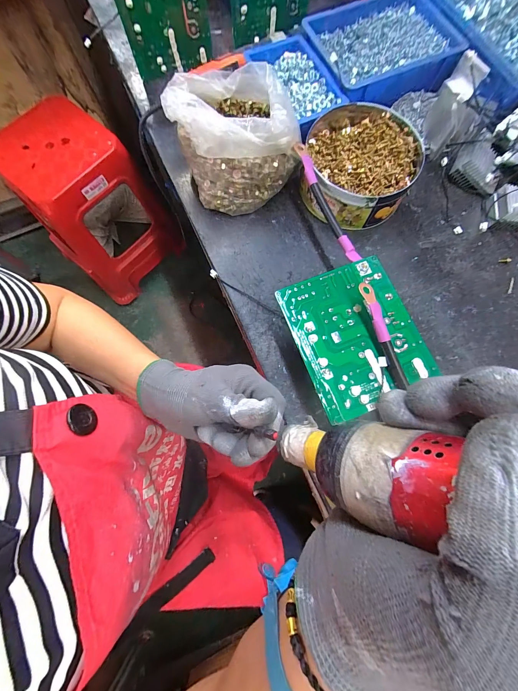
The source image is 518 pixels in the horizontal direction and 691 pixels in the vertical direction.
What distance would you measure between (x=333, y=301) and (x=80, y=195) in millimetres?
846

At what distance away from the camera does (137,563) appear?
22.1 centimetres

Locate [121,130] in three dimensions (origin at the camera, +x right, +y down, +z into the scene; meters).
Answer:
(-0.509, -0.796, 1.051)

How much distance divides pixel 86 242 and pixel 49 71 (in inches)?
21.03

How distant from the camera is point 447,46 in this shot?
413 millimetres

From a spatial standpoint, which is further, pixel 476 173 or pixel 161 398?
pixel 476 173

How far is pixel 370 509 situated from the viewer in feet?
0.326

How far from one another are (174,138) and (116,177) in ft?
1.689

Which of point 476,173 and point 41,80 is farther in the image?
point 41,80

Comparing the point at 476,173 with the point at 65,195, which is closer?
the point at 476,173

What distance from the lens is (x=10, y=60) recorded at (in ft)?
2.712

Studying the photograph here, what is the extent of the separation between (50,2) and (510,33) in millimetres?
1069

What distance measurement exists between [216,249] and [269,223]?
86 millimetres

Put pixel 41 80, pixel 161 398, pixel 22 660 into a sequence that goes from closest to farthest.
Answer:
1. pixel 22 660
2. pixel 161 398
3. pixel 41 80

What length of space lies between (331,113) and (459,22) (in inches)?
9.53

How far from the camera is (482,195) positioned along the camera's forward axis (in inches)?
16.16

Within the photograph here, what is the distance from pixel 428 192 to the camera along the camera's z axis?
42.1cm

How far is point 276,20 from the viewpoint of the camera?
439 mm

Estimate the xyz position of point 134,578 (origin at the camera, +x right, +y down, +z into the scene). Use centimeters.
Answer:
(-9.5, 17.7, 21.6)

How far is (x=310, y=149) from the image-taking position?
1.256 ft

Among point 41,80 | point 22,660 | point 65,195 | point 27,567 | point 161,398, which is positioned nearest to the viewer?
point 22,660

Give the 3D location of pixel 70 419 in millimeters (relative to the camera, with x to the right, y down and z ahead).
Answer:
(-139, 55, 210)

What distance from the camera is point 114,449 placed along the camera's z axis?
23.5 centimetres
